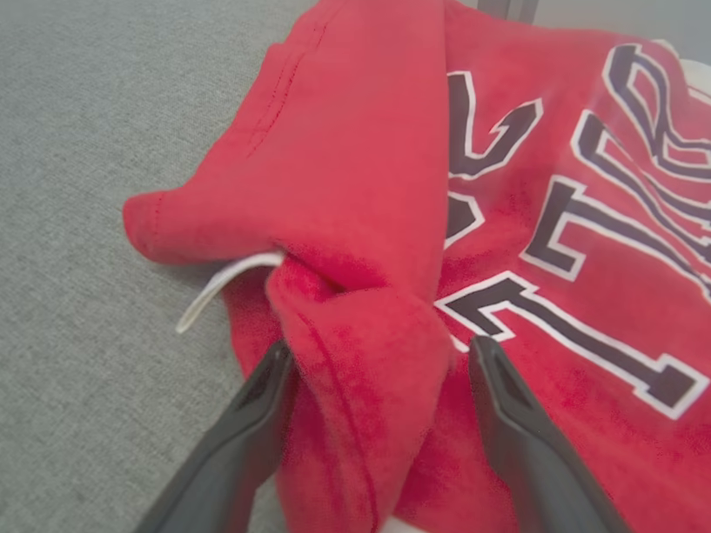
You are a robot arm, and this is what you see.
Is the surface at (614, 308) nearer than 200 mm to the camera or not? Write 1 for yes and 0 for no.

1

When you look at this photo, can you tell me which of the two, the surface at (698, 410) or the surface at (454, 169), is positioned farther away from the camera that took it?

The surface at (454, 169).

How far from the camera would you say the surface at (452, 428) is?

97 mm.

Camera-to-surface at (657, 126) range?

146 mm.

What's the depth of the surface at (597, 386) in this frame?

99 mm.

